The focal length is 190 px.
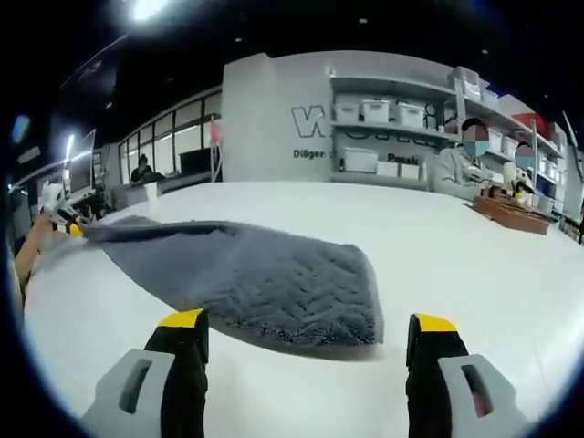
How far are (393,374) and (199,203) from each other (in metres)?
0.669

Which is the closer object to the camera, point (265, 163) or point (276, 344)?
point (276, 344)

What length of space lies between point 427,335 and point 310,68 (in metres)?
3.042

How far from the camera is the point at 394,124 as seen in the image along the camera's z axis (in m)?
1.580

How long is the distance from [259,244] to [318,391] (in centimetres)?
21.3

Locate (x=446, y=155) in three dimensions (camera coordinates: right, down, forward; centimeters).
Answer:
(90.4, -44.8, 89.4)

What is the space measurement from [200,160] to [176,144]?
114.9 cm

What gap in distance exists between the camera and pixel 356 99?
2.039m

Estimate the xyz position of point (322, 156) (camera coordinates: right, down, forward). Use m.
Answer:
(0.281, -0.960, 2.487)

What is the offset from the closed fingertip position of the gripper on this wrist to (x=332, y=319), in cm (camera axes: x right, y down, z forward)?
(1.4, 1.9, 1.5)

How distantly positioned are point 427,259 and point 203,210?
539 mm

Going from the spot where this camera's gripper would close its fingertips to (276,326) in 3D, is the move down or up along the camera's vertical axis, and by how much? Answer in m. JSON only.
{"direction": "down", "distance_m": 0.025}

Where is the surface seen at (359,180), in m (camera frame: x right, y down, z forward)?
(0.654, -0.530, 2.064)

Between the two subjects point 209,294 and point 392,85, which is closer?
point 209,294

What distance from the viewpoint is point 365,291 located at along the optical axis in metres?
0.174

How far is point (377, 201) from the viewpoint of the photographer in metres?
0.574

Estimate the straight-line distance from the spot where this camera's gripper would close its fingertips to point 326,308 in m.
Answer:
0.035

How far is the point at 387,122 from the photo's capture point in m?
1.601

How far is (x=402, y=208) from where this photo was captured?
19.75 inches

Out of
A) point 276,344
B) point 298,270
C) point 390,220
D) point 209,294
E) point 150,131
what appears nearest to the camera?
point 276,344

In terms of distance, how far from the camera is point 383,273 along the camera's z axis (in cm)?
21.8

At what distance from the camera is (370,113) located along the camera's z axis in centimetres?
162.2

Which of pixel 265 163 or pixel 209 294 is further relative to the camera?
pixel 265 163

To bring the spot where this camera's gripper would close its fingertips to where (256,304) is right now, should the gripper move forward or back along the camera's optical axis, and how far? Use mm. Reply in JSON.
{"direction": "forward", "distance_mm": 37}

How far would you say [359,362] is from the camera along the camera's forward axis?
4.35 inches

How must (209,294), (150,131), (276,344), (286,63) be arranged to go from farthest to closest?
(150,131) > (286,63) > (209,294) > (276,344)

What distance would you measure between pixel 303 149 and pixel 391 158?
121.4 centimetres
